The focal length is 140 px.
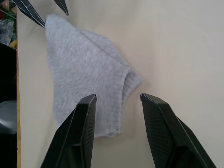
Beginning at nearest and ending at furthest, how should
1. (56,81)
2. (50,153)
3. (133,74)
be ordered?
(50,153) < (133,74) < (56,81)

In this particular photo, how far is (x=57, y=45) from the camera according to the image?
0.190m

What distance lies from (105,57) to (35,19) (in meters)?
0.110

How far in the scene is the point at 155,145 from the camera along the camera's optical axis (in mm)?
72

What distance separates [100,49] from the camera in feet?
0.531

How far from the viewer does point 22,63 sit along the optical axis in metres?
0.266

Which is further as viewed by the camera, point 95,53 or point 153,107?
point 95,53

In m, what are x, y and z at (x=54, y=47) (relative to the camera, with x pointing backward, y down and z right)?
(-0.193, -0.050, -0.081)

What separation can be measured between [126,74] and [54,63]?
0.121 m

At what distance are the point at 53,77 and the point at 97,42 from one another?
0.262ft

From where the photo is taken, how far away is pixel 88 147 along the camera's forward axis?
6.7 centimetres

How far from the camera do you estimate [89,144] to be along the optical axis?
0.070m

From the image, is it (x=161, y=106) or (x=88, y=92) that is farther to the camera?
(x=88, y=92)

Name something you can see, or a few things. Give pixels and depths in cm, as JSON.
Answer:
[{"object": "cuff", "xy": [131, 80], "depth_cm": 12.5}]

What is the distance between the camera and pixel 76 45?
0.175 metres

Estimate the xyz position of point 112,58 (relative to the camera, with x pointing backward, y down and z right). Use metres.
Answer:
(-0.141, -0.025, 0.001)

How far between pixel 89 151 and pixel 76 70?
11.4 cm

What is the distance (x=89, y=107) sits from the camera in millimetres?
75
